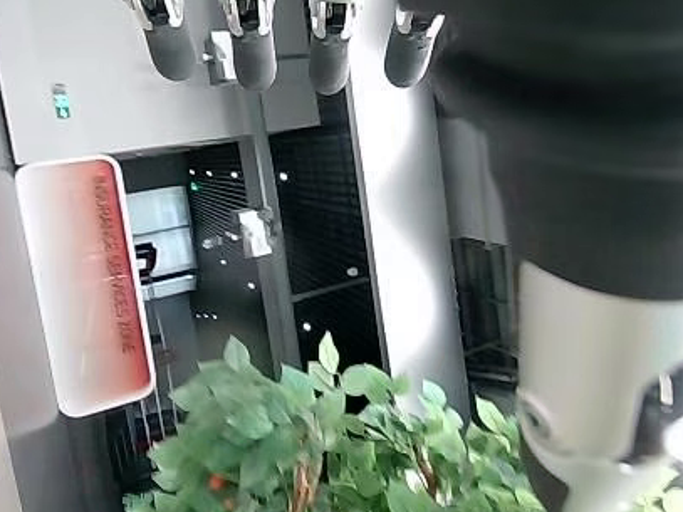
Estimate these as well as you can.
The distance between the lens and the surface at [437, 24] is 14.7 centimeters.
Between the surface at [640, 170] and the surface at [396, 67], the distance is 11.8 centimeters.
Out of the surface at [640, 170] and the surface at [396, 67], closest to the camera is the surface at [640, 170].
